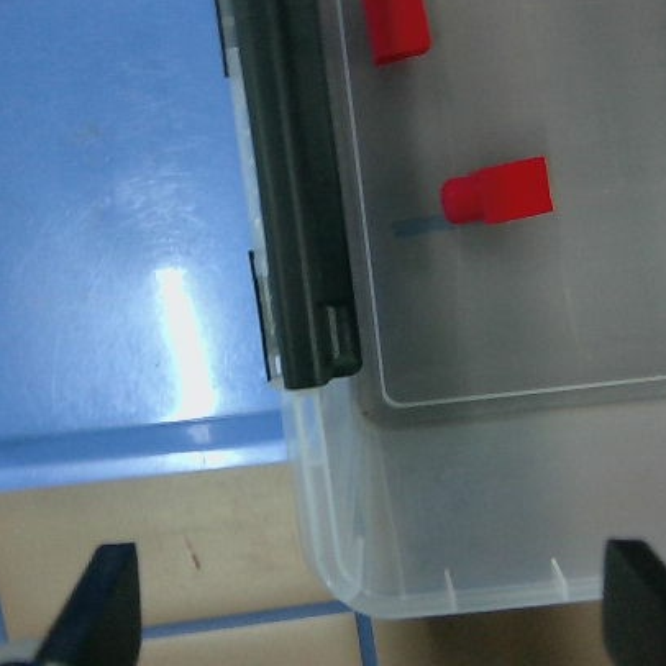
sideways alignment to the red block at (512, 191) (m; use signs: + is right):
0.095
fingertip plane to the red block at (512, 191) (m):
0.265
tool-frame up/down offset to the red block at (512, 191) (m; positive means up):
0.076
